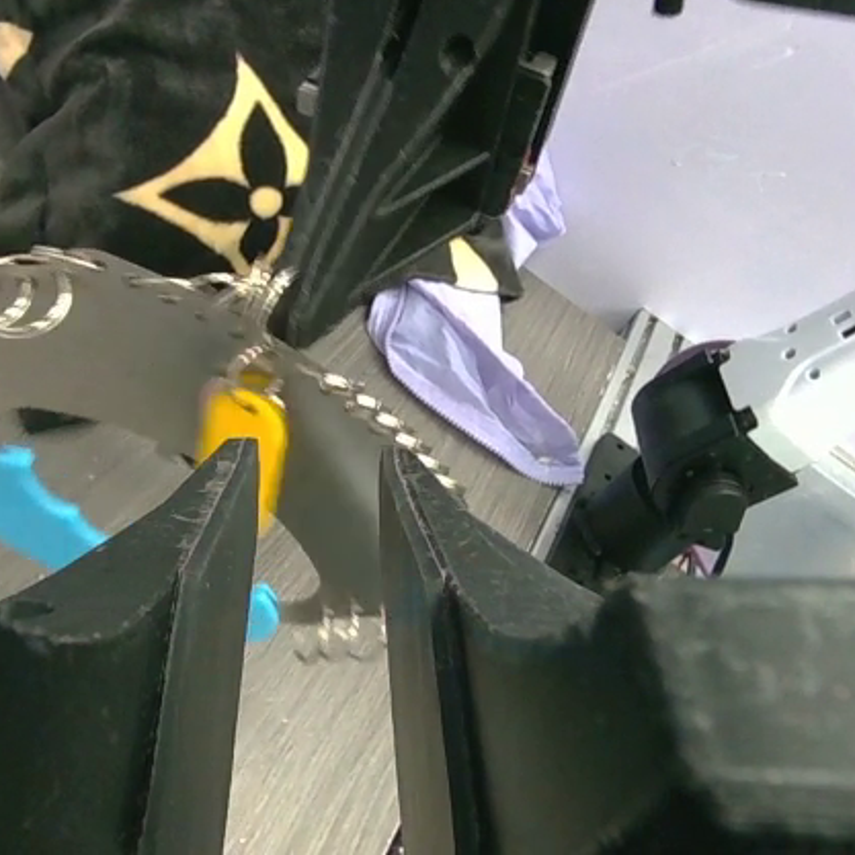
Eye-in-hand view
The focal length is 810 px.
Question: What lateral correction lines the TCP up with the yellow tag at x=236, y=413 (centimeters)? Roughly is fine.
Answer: left: 2

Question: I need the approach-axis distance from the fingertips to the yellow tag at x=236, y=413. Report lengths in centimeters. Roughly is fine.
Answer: 4

